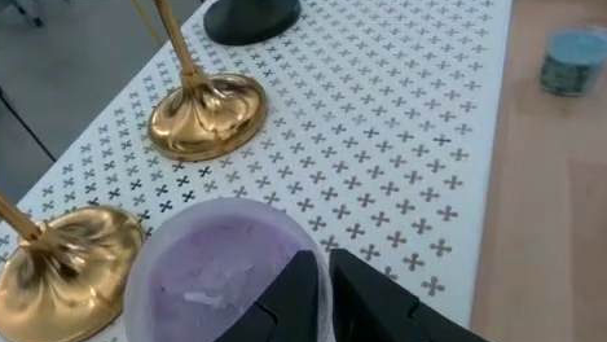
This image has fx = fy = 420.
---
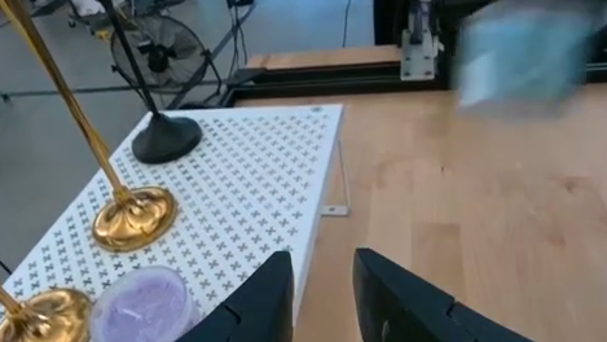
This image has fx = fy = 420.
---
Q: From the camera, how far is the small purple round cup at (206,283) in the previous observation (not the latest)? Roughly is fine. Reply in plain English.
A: Maybe 112 mm.
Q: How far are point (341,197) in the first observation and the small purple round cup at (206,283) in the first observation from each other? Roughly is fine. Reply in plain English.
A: Straight line: 81 mm.
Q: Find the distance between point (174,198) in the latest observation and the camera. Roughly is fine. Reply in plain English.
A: It's 330 mm away.
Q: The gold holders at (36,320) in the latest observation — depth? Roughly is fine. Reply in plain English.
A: Its depth is about 235 mm.
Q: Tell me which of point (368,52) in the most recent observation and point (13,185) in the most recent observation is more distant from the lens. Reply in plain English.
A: Point (13,185) in the most recent observation is further.
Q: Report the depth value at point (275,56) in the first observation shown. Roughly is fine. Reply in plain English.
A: About 263 mm from the camera.
